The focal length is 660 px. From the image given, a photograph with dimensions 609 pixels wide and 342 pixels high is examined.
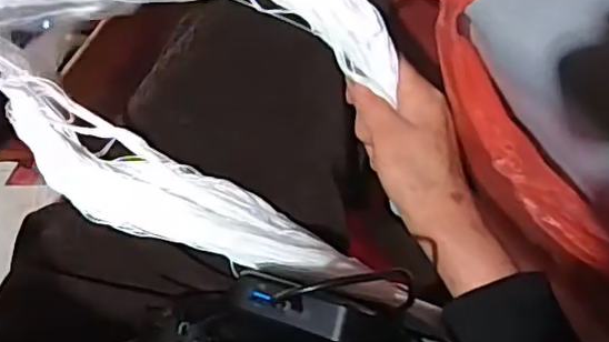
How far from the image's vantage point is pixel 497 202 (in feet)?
1.752

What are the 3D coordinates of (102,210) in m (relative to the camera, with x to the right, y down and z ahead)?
(-0.129, 0.026, 0.408)

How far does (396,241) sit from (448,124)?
5.04 inches

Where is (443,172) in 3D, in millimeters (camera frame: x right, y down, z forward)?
(85, -1, 443)

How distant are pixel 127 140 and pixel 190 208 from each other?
0.199ft

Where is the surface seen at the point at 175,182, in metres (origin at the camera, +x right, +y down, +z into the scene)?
(-0.082, 0.007, 0.409)

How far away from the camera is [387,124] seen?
448 millimetres

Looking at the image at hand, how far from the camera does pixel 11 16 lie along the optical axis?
0.435 m

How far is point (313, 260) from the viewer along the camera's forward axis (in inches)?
17.23

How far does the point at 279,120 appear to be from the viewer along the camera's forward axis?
0.438 meters

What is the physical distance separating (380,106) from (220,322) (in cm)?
18.0

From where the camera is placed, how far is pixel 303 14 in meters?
0.436

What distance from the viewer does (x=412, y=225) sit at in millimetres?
451

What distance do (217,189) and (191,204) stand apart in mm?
19

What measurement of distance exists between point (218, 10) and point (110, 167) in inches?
5.25

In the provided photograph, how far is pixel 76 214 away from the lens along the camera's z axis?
0.420 metres

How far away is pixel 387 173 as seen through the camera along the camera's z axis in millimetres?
454
